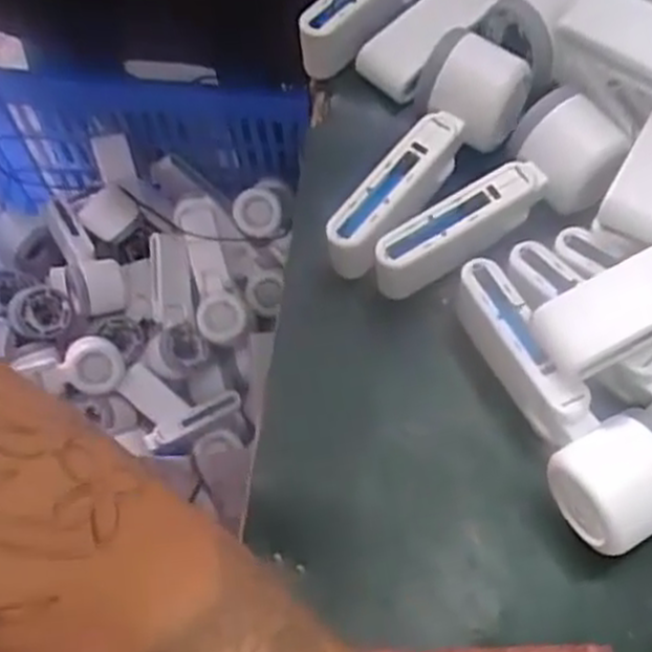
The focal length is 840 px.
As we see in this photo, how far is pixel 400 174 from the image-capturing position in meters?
0.460

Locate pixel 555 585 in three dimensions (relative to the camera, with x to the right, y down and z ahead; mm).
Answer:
(114, 130, 398)

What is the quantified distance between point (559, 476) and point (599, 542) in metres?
0.037

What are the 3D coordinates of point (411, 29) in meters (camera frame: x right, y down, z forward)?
(0.054, -0.178, 0.520)

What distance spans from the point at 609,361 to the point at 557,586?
11.5cm

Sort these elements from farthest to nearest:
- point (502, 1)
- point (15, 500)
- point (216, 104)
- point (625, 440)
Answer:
point (216, 104), point (502, 1), point (625, 440), point (15, 500)

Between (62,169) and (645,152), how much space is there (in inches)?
28.54

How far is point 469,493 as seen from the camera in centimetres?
42.7

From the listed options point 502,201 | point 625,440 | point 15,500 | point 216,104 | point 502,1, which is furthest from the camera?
point 216,104

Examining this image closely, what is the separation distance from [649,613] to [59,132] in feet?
2.619

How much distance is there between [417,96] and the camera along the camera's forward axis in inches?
19.84

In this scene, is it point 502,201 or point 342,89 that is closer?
point 502,201

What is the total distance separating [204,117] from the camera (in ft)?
3.083

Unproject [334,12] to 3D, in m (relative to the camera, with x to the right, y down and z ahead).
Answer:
(0.008, -0.181, 0.507)

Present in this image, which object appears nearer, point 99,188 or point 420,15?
point 420,15

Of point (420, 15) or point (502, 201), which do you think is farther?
point (420, 15)

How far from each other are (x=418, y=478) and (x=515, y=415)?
62 millimetres

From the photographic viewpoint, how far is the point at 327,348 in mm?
465

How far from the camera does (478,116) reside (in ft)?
1.563

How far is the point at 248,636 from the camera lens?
251mm

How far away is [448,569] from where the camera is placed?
410 millimetres

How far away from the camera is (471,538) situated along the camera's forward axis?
417 mm

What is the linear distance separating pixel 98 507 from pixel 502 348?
235 mm
